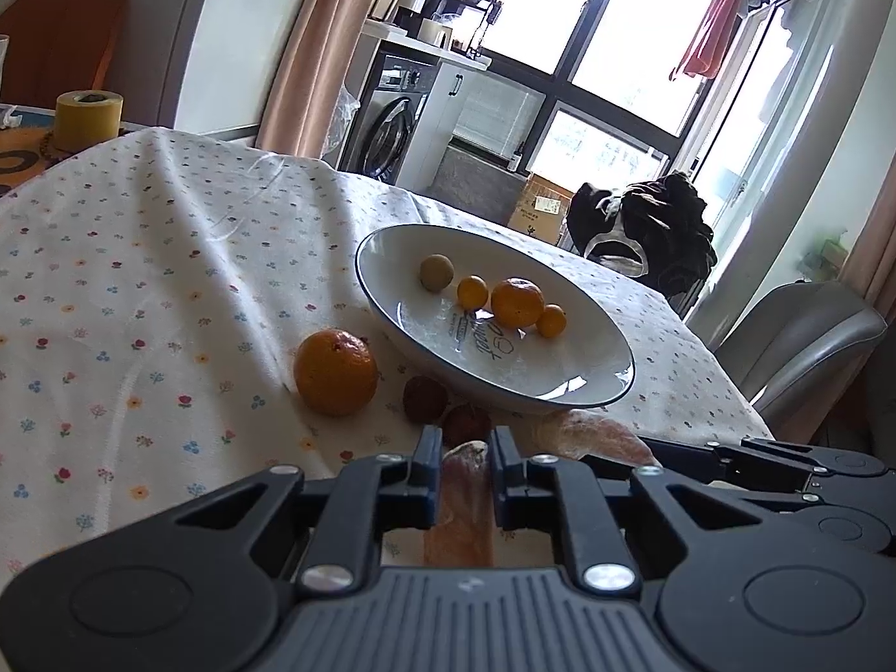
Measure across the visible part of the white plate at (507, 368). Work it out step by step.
Real size ≈ 19.5 cm
Edge pixels: (356, 253), (625, 393)
Apparent size = √((625 - 356)² + (393 - 253)²) = 303 px
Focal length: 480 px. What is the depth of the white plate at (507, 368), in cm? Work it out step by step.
Depth = focal length × real size / apparent size = 480 × 19.5 / 303 = 30.9 cm
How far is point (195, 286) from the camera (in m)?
0.258
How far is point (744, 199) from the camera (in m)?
1.432
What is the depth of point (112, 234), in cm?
26.8
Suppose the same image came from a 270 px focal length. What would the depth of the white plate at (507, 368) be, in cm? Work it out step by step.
Depth = focal length × real size / apparent size = 270 × 19.5 / 303 = 17.4 cm
